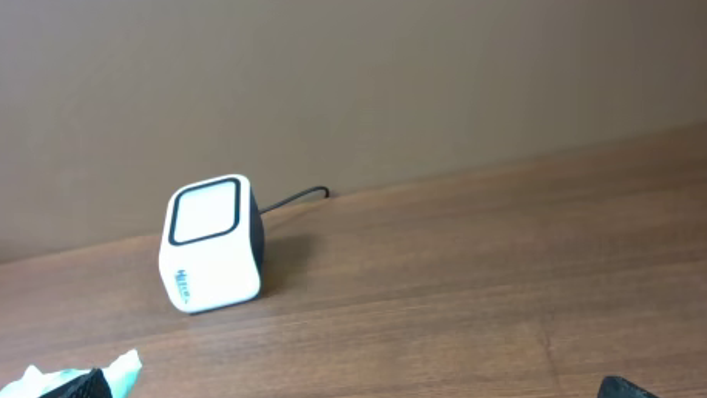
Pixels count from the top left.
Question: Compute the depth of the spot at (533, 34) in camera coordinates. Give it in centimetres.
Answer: Around 54.2 cm

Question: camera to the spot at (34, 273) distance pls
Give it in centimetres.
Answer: Around 65.5 cm

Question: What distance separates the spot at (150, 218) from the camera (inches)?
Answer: Around 26.7 in

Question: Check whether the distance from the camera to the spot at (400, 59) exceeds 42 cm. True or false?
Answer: True

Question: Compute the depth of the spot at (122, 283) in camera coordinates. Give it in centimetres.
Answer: Around 56.9 cm

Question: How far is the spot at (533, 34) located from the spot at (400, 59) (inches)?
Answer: Around 5.7 in

